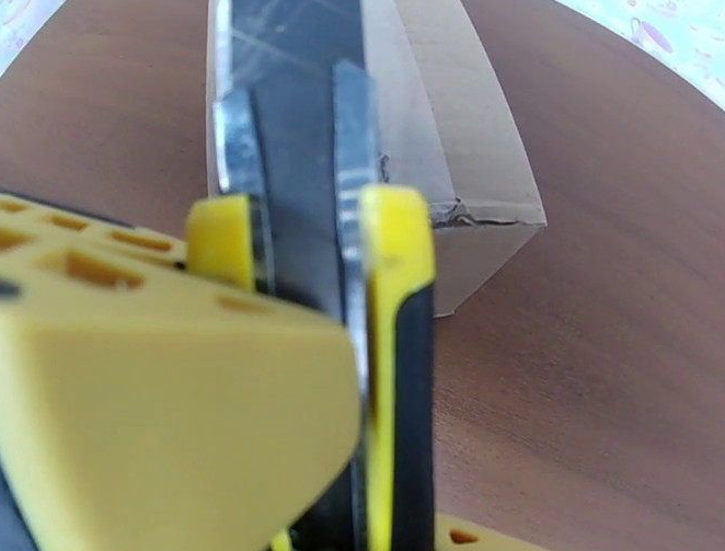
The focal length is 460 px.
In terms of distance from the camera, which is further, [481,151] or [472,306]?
[472,306]

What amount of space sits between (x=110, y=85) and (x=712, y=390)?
647 millimetres

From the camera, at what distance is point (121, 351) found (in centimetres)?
2.8

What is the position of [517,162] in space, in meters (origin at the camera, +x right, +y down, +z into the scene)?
(0.064, -0.046, 0.177)

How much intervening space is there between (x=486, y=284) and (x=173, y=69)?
34.9cm

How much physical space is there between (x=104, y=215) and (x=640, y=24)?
0.63m

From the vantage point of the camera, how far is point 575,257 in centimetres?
33.7

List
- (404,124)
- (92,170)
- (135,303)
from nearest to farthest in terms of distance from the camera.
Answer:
1. (135,303)
2. (404,124)
3. (92,170)

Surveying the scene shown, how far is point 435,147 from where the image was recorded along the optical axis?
6.76 inches

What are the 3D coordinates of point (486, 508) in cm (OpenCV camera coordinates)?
(8.9, 16.1, 28.3)

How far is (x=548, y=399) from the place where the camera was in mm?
306

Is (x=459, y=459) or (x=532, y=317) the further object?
(x=532, y=317)

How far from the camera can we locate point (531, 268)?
0.33m

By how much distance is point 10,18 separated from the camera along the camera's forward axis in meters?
0.42

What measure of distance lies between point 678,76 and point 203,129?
0.54 meters

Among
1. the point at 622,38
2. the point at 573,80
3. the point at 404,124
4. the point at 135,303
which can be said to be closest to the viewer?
the point at 135,303

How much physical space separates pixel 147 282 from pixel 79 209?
0.39 m

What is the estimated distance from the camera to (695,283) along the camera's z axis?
0.33m

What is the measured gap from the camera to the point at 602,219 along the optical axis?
348 mm

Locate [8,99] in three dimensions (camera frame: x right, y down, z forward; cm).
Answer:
(-42.2, -22.1, 39.1)

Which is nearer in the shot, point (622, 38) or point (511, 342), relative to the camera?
point (511, 342)

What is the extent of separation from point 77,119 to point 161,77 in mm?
98

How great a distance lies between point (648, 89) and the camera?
1.301 feet
